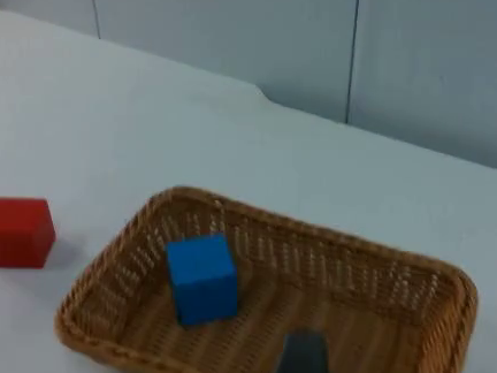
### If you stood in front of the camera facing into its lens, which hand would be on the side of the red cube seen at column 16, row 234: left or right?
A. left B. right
B.

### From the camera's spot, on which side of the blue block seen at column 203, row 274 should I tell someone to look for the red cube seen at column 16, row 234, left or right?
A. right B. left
B.

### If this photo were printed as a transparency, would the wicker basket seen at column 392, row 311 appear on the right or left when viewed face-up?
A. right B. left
A.

